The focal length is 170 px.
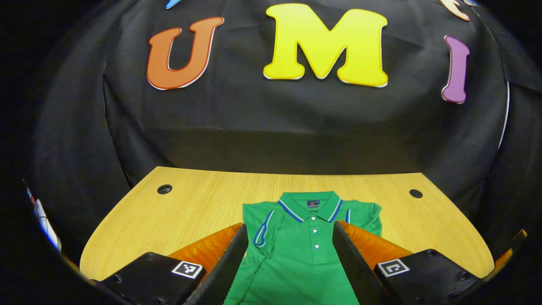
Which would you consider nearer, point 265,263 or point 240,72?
point 265,263

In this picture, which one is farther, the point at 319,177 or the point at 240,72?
the point at 319,177

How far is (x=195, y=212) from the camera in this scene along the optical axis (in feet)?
1.220

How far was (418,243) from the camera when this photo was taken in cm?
20.0

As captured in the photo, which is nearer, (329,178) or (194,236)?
(194,236)

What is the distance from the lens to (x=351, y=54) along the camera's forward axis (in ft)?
1.009

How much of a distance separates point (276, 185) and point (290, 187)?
0.041 metres

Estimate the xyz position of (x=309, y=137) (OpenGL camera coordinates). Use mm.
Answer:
(105, 49, -446)

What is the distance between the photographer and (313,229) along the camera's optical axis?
304 mm

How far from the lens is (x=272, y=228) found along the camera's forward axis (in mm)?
320

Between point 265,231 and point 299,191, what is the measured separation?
179 millimetres

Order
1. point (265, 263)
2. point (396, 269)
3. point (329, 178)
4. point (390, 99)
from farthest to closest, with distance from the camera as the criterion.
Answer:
point (329, 178) > point (390, 99) > point (265, 263) > point (396, 269)

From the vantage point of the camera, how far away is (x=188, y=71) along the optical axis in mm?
373

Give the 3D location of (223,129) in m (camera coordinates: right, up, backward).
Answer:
(-0.138, 0.075, -0.453)

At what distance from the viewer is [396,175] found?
49.0cm

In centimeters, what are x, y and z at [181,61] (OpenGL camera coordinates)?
(-26.7, 30.3, -35.4)

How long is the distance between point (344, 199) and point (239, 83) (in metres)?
0.454

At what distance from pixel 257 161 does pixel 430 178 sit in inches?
28.33

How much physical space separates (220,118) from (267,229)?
346 mm

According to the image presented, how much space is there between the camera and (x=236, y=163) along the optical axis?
0.516 metres

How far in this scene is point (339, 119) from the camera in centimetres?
41.0

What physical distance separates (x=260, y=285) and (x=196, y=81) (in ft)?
1.802

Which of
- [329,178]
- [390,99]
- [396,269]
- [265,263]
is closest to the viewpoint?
[396,269]
